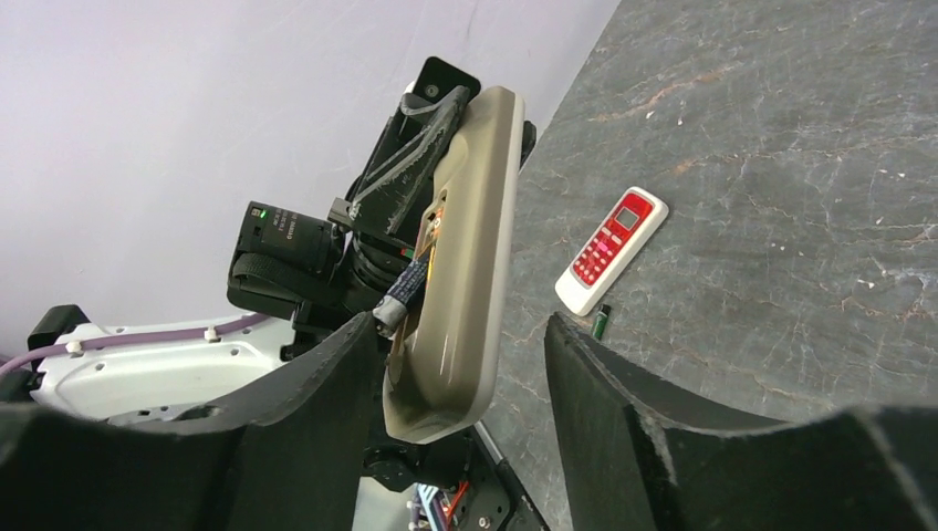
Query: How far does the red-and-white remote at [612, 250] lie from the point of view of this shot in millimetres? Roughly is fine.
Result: 451
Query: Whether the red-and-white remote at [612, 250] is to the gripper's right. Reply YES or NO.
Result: YES
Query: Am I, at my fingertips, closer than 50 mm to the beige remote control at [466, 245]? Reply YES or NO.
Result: YES
